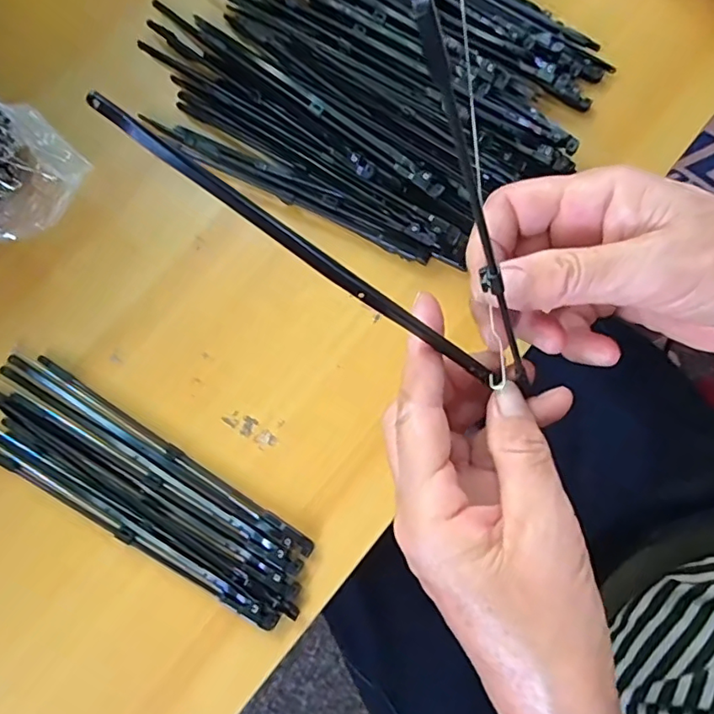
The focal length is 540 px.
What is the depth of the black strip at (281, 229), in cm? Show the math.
Opposite edges: (87, 97), (490, 382)
True span ~ 15.8 cm
Span in the image = sqrt((490 - 87)**2 + (382 - 97)**2) = 494 px
Depth = focal length * true span / span in the image = 540 * 15.8 / 494 = 17.3 cm
